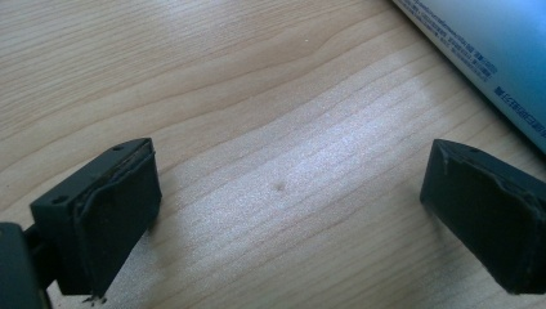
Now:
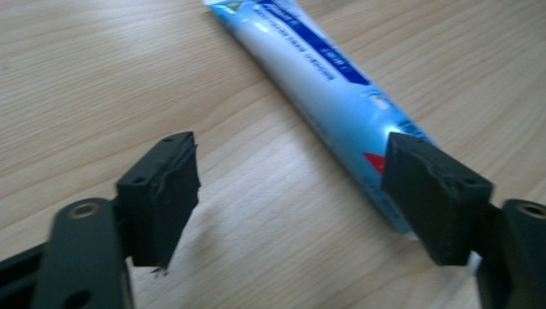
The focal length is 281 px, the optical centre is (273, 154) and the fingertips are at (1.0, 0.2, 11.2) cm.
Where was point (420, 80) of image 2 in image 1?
out of view
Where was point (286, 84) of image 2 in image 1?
[430, 8]
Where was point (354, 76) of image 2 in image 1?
out of view
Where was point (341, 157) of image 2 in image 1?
[507, 104]
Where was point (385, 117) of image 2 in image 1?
out of view
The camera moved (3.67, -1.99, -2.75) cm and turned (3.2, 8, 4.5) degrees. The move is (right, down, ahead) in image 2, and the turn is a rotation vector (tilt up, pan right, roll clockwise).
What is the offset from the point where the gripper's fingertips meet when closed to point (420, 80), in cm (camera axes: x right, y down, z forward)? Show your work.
In image 1: out of view, so can't triangulate
Estimated depth: about 18.8 cm
Right of the camera: about 10.0 cm
Down from the camera: about -5.0 cm
From the fingertips = (right, down, depth) - fingertips = (10.0, -5.0, 18.8) - (1.0, 0.2, 11.2) = (9.0, -5.2, 7.6) cm
Between the fingers? no
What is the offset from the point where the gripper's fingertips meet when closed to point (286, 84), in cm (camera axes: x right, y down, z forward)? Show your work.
In image 1: (430, 8)
Lens distortion: small
With the camera's turn undone = (430, 8) rotated by (-3.2, -8, -4.5) degrees = (369, 26)
Shift in x = 369 - 286 = 83 px
Pixels from centre = 369 - 273 = 96 px
Depth = (focal length * move right - pixels from centre * move ahead) / shift = (281 * 3.67 - 96 * (-2.75)) / 83 = (1031.27 - (-264)) / 83 = 1295.27 / 83 = 15.6 cm
Right of the camera = (x - centre x) * depth / focal length = (286 - 273) * 15.6 / 281 = 0.7 cm
Down from the camera = (y - centre y) * depth / focal length = (84 - 154) * 15.6 / 281 = -3.9 cm
From the fingertips = (right, down, depth) - fingertips = (0.7, -3.9, 15.6) - (1.0, 0.2, 11.2) = (-0.3, -4.1, 4.4) cm
Between the fingers? no
